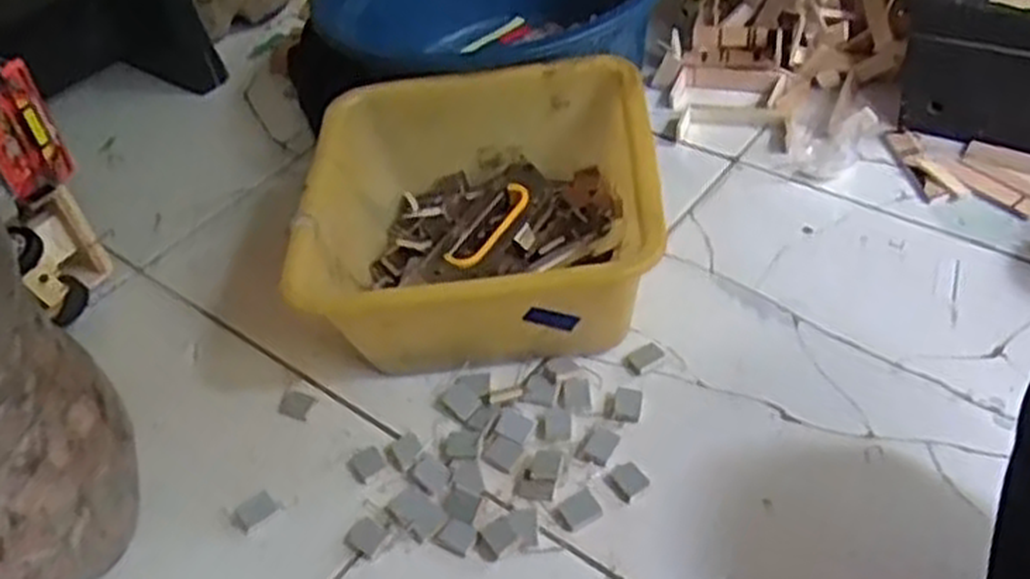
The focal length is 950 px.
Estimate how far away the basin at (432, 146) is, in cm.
76.7
